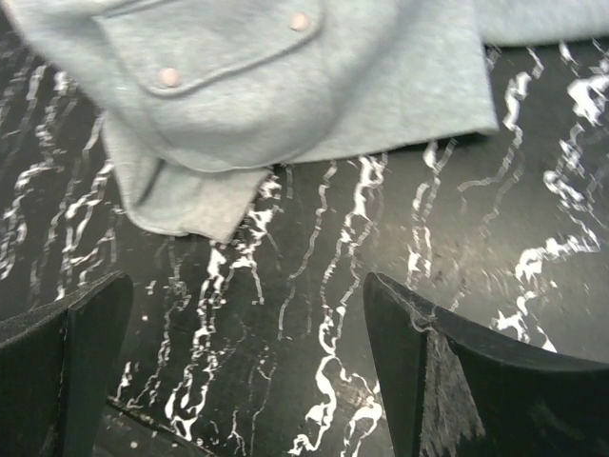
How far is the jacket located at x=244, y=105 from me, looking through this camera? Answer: 13.8 in
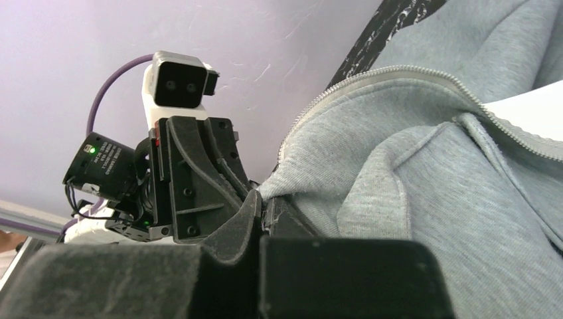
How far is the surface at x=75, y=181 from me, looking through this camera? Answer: 10.3 in
